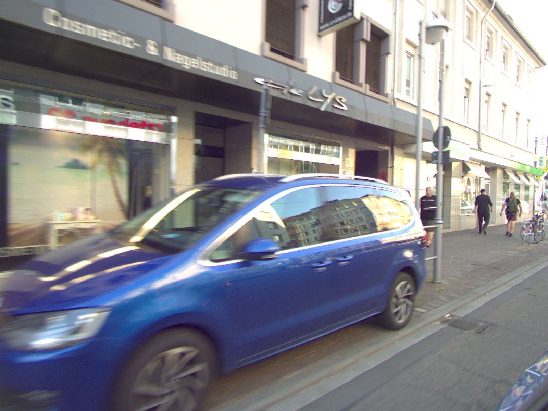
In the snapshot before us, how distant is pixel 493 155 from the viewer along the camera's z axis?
17.5 metres

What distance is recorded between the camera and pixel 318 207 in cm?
318

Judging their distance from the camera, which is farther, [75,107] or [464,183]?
[464,183]

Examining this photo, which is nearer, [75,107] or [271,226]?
[271,226]

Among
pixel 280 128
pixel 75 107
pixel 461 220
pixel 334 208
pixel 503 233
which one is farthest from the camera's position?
pixel 461 220

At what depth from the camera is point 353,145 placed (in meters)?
11.6

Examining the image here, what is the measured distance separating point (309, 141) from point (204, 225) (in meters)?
7.53

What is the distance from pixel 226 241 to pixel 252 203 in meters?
1.63

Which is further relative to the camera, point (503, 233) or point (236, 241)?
point (503, 233)

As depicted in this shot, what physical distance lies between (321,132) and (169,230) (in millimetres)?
6796

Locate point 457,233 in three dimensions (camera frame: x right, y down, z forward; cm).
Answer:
(741, 111, 1406)

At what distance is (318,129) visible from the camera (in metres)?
9.10

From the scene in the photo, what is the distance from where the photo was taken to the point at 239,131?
801cm

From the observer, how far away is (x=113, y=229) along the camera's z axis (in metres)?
3.30

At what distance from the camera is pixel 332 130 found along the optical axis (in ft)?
31.0

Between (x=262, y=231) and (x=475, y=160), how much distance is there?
1641 cm

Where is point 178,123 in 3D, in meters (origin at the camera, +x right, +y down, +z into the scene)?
(-1.82, -1.51, 6.41)

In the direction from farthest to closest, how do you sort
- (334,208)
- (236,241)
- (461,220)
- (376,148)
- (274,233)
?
(461,220)
(376,148)
(236,241)
(274,233)
(334,208)

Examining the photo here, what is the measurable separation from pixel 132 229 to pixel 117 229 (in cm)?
37

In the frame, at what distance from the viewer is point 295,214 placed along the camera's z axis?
342 cm

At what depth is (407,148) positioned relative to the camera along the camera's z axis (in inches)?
485

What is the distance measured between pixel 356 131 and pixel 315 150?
4.44 ft

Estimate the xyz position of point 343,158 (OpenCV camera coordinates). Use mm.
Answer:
(2000, -1312, 9930)
